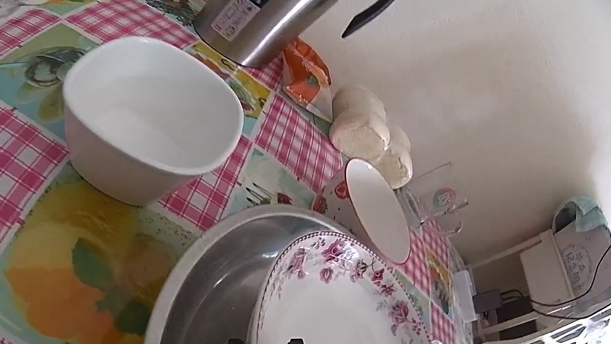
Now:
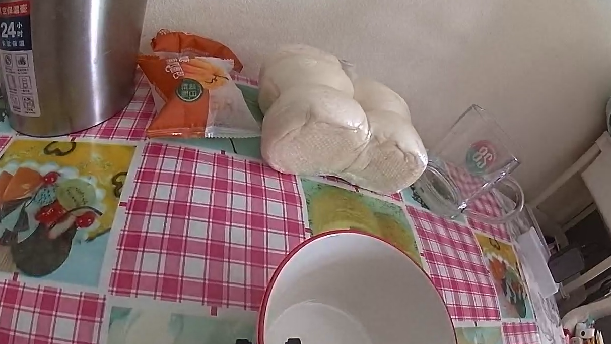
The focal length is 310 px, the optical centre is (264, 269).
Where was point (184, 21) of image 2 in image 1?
[306, 39]
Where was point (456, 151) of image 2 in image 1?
[428, 188]
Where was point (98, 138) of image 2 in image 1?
[251, 75]
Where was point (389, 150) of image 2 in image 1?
[394, 159]
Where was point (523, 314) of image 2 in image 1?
[446, 312]
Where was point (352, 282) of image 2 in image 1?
[365, 197]
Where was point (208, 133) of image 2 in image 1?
[307, 106]
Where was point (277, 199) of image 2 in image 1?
[331, 156]
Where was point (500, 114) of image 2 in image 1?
[469, 185]
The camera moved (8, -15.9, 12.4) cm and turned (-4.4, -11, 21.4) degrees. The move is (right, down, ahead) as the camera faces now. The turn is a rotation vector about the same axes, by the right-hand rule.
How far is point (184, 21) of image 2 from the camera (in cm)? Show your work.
In image 1: (306, 39)
Lens distortion: too large to triangulate
Depth: about 24.6 cm
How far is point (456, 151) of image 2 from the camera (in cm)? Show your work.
In image 1: (428, 188)
Lens distortion: too large to triangulate
Depth: about 25.3 cm
